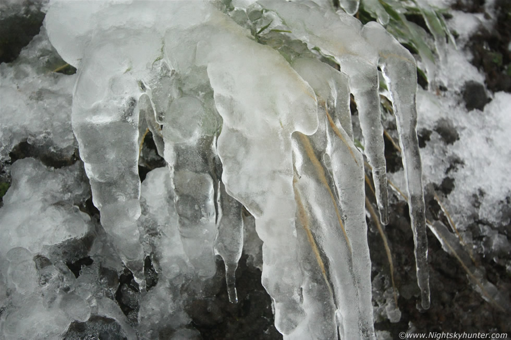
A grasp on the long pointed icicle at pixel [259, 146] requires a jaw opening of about 0.073 metres.
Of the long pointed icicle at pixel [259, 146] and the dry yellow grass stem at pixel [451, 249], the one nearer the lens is the long pointed icicle.
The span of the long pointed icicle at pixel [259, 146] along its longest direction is 0.234 metres.
